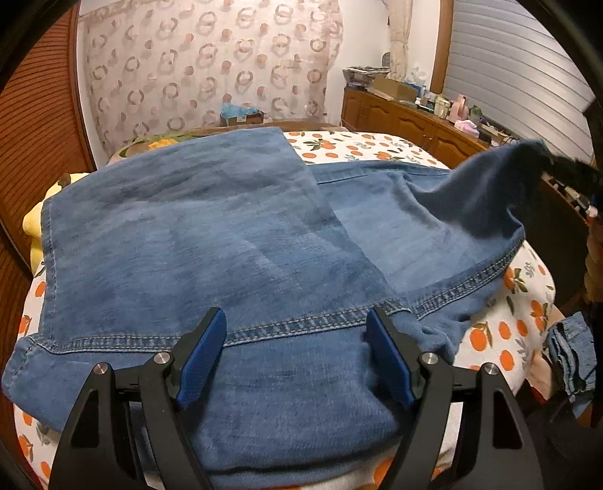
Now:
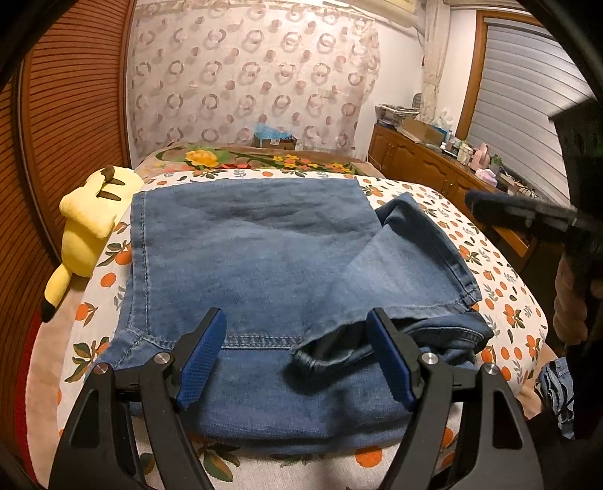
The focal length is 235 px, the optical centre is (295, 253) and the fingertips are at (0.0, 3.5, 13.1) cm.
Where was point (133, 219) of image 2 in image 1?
[43, 226]
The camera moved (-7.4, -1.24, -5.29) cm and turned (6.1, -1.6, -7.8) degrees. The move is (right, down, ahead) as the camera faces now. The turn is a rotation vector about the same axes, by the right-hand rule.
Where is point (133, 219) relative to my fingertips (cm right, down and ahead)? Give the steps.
Match in image 1: (43, 226)
Lens distortion: too large to triangulate
Depth by eye ≈ 18.0 cm
Right of the camera ≈ -15.2 cm
Down from the camera ≈ -3.2 cm
From the fingertips = (right, down, depth) − fingertips = (-15.2, -3.2, 18.0) − (0.0, 3.5, 13.1) = (-15.2, -6.7, 4.9) cm
If I closed now, would that point be between the fingertips? no
